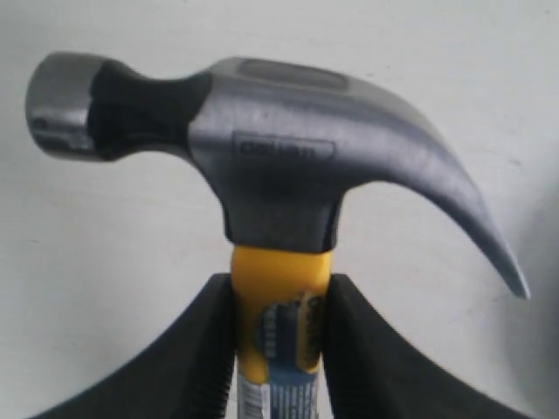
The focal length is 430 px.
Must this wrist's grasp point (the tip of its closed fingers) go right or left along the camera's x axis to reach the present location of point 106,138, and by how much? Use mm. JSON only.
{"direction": "left", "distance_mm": 32}

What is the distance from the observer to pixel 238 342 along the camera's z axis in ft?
0.36

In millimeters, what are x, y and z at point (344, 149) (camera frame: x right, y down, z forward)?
(12, -7, 76)

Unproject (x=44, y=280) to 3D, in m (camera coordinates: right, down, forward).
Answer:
(-0.102, 0.040, 0.190)

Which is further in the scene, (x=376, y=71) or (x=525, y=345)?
(x=525, y=345)

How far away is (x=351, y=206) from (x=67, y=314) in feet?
0.44

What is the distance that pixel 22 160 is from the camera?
17.5cm

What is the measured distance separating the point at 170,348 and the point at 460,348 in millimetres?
163

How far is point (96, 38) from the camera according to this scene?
0.531 ft

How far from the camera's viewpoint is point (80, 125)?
75 mm

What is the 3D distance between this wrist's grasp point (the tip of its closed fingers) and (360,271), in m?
0.08

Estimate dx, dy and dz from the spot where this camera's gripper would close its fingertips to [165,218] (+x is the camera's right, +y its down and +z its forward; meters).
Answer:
(-0.049, -0.020, 0.062)

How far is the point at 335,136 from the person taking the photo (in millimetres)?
76

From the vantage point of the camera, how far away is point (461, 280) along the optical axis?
0.19m

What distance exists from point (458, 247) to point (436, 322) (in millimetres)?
37

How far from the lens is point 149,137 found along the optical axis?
0.08 meters

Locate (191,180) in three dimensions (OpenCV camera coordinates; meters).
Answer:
(-0.036, -0.004, 0.177)

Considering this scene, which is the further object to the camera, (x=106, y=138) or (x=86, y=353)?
(x=86, y=353)

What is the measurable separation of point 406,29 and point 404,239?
84 mm

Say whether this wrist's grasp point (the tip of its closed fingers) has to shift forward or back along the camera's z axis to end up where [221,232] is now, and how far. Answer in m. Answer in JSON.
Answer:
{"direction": "forward", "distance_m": 0.064}

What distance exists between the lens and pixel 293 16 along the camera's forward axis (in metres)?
0.16

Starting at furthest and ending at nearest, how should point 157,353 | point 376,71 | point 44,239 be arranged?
point 44,239, point 376,71, point 157,353

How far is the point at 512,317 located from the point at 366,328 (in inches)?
5.50

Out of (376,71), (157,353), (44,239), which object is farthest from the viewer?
(44,239)

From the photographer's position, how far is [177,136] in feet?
0.25

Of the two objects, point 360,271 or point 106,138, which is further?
point 360,271
